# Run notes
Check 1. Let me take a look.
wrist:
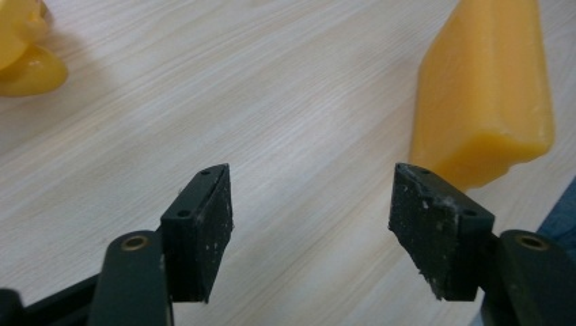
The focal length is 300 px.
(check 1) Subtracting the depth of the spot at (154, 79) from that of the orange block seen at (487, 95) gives -5.5 cm.
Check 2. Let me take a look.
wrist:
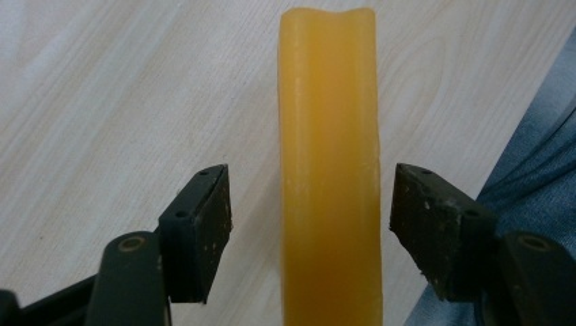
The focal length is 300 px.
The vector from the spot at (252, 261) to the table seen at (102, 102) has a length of 11.5 cm.
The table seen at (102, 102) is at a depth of 15.4 cm.
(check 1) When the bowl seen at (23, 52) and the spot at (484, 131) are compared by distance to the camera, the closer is the spot at (484, 131).
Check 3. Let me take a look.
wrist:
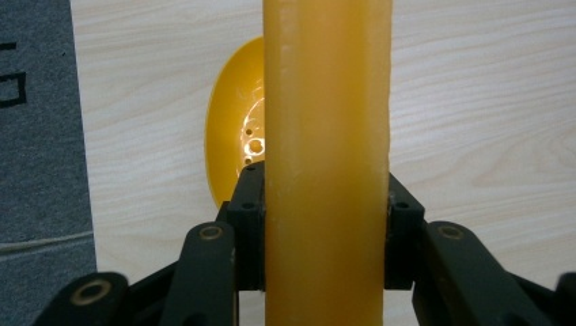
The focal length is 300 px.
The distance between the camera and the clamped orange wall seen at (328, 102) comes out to 6.8 cm.
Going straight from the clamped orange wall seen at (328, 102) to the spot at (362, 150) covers 1.4 cm.
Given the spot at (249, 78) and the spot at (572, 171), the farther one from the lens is the spot at (572, 171).
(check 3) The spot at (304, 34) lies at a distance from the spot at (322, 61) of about 0.7 cm.
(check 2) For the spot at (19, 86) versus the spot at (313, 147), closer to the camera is the spot at (313, 147).
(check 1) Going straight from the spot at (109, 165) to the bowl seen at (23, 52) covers 6.6 cm.
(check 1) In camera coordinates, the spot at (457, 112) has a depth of 14.3 cm.
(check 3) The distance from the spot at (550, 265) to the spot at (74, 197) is 107.9 cm.
